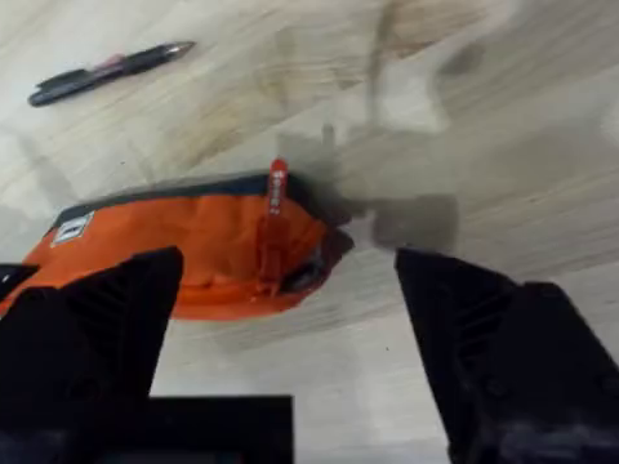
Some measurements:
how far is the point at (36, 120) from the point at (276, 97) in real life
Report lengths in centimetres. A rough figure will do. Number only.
20
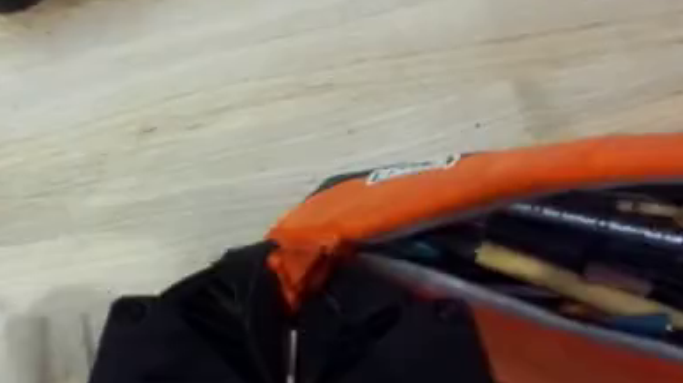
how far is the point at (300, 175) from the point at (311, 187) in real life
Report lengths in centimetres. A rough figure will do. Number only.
1
